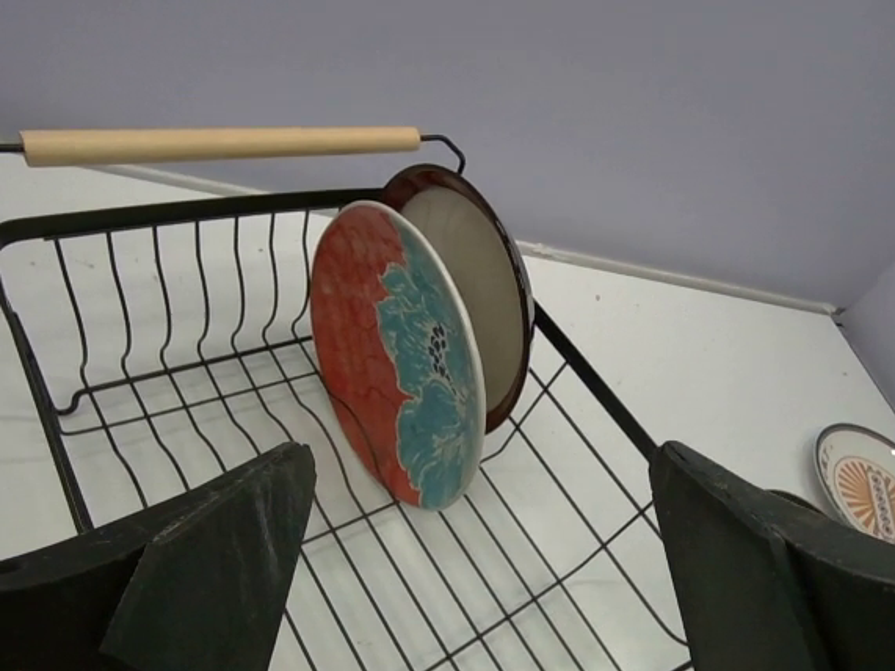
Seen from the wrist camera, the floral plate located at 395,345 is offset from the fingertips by 7.0 cm to the left.
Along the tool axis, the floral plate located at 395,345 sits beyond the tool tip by 20.6 cm.
